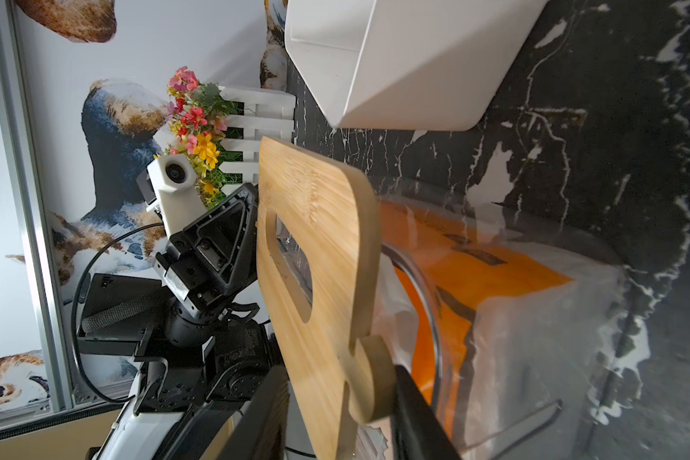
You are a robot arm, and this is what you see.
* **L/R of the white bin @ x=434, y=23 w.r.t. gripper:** Right.
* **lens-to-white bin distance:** 135 millimetres.
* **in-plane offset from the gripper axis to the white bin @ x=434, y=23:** Right: 41 millimetres, up: 95 millimetres.
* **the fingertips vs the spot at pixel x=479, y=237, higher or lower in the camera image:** Lower.
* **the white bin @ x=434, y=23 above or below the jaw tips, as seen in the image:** Above.
